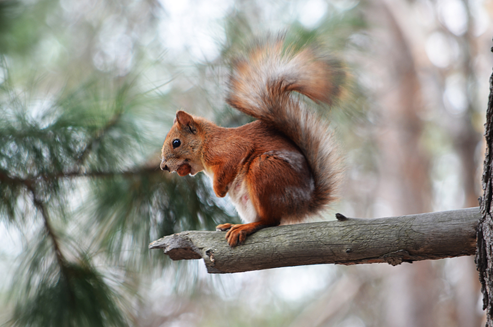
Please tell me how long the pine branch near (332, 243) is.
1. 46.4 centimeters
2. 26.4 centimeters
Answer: 2.
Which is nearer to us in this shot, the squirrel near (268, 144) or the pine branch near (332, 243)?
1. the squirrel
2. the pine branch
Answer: 2.
